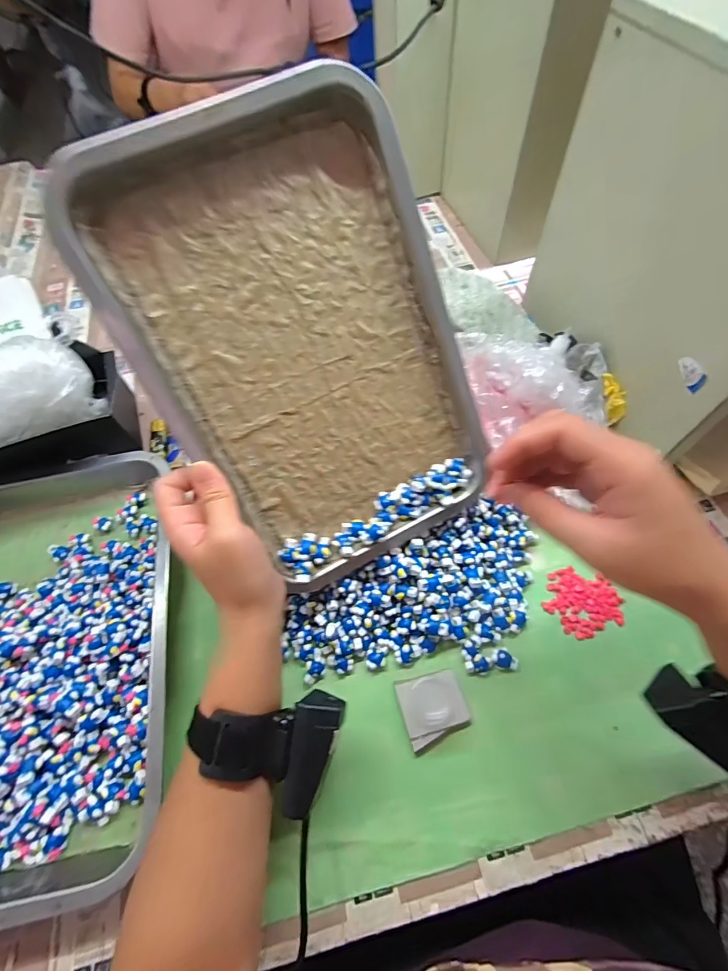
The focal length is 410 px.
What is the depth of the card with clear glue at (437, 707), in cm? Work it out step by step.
Edges: (398, 682), (422, 753)
Actual size ≈ 5.9 cm
Size in pixels = √((422 − 398)² + (753 − 682)²) = 75 px
Distance = focal length × actual size ÷ size in pixels = 410 × 5.9 ÷ 75 = 32.3 cm
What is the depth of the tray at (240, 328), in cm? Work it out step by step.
Edges: (196, 104), (358, 568)
Actual size ≈ 35.4 cm
Size in pixels = √((358 − 196)² + (568 − 104)²) = 491 px
Distance = focal length × actual size ÷ size in pixels = 410 × 35.4 ÷ 491 = 29.6 cm
